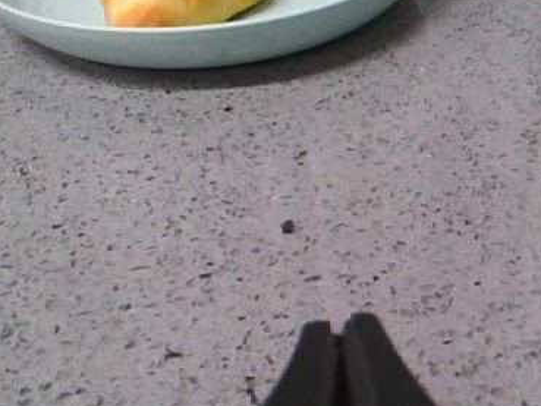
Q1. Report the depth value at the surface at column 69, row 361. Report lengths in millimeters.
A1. 177 mm

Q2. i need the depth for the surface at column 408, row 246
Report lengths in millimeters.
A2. 196 mm

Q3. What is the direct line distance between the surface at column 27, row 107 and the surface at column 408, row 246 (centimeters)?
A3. 15.4 cm

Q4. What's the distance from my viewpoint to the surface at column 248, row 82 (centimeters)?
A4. 27.3 cm

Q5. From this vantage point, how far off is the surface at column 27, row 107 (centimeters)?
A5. 27.1 cm

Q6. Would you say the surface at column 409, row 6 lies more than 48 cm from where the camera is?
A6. no

